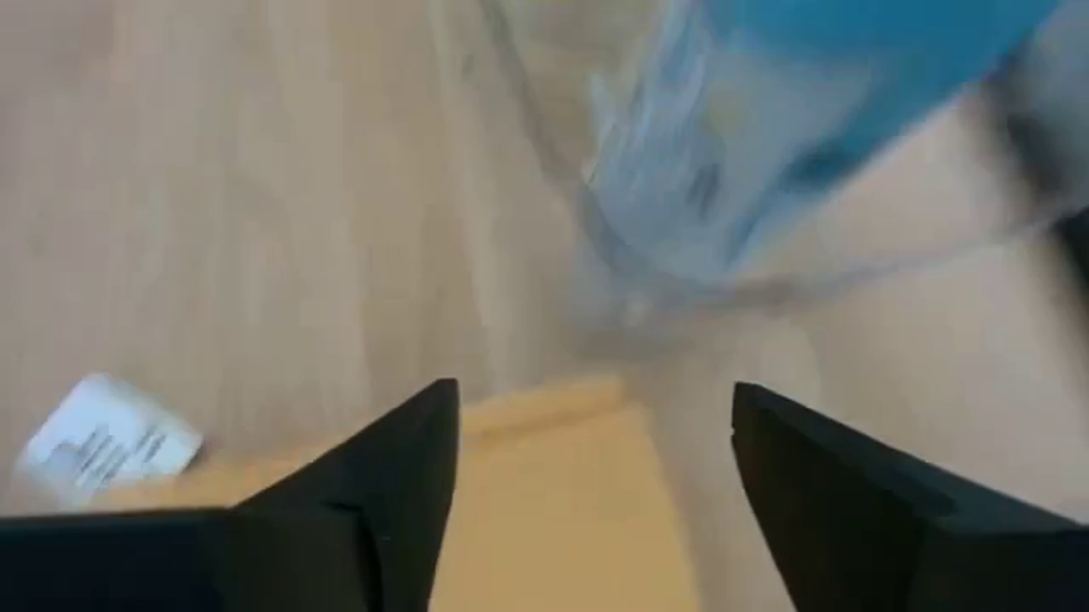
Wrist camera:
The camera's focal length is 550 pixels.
what depth is the white tag at
[millimeters] Return JSON.
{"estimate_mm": 192}
Any idea how wide the white tag is in millimeters? Return JSON.
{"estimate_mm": 43}
